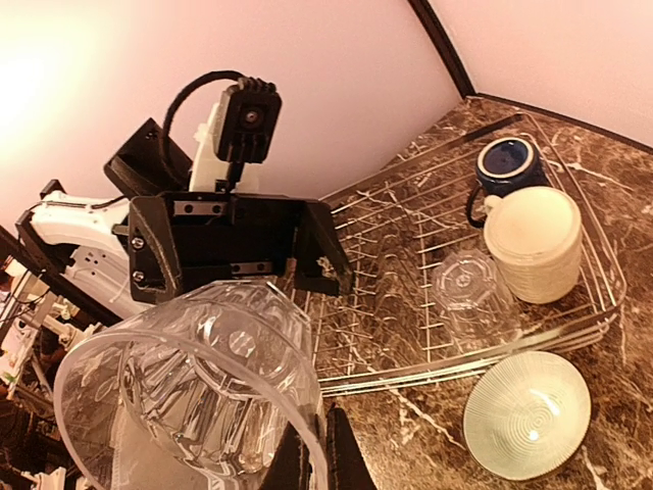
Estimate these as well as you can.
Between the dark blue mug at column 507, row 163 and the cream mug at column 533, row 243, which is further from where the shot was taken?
dark blue mug
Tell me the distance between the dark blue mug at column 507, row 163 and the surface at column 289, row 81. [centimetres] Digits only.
45
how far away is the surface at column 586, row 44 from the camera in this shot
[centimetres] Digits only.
34
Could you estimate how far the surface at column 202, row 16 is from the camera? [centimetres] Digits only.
53
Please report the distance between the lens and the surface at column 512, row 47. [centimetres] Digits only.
49
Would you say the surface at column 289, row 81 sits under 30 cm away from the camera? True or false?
False.
